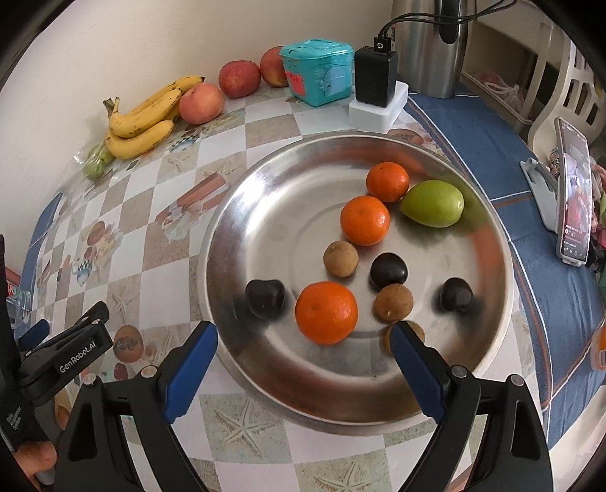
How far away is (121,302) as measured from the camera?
0.194 metres

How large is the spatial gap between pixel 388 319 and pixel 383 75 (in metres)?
0.226

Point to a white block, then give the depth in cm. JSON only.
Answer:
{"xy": [374, 116], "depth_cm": 21.1}

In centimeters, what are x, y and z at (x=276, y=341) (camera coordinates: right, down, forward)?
(-1.8, 5.7, 15.7)

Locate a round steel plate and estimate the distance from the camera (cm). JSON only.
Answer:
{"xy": [265, 212], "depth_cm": 19.7}

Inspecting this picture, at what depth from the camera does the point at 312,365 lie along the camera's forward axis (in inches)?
5.82

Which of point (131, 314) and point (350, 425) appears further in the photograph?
point (131, 314)

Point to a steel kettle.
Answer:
(428, 45)

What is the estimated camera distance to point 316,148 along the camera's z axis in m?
0.191

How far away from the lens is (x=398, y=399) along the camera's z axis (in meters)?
0.117

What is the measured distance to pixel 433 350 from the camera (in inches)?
3.09

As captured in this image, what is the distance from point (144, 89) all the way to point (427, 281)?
567 mm

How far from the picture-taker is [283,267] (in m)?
0.181

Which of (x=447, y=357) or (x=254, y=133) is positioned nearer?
(x=447, y=357)

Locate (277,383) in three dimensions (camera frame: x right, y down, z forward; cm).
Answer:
(-1.5, 7.5, 12.8)

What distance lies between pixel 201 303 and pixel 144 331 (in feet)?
0.317

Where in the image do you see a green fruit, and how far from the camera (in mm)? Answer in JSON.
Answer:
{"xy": [433, 203], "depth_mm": 151}

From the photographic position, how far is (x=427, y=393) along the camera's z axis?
0.066m

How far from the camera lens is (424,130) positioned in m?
0.223

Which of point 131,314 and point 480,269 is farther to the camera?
point 131,314

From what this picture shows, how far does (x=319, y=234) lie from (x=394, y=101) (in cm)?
19.5

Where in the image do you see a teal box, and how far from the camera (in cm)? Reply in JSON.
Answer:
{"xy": [318, 70], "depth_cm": 21.1}

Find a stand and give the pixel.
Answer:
[541,193]
